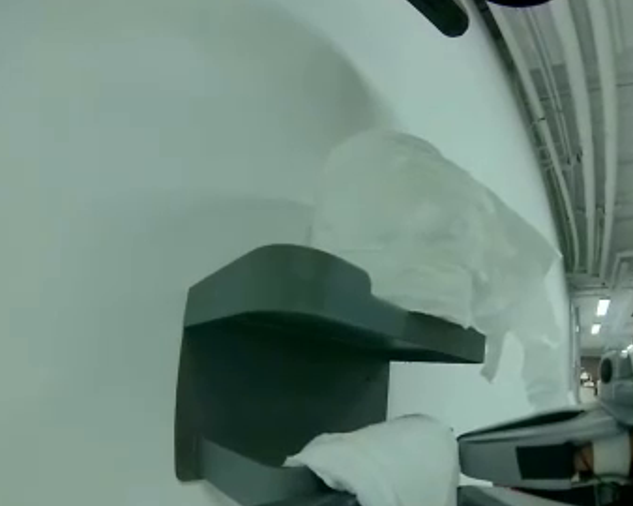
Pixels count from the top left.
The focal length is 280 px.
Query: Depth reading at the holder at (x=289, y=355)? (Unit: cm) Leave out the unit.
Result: 17.5
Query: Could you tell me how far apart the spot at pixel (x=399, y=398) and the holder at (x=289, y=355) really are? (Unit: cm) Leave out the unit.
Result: 13.1
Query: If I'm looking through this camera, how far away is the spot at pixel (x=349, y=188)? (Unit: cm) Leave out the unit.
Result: 14.6
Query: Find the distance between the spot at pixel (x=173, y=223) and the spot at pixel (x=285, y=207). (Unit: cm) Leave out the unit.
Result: 7.5
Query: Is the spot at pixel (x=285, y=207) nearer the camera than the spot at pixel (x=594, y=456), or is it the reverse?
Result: spot at pixel (x=594, y=456)
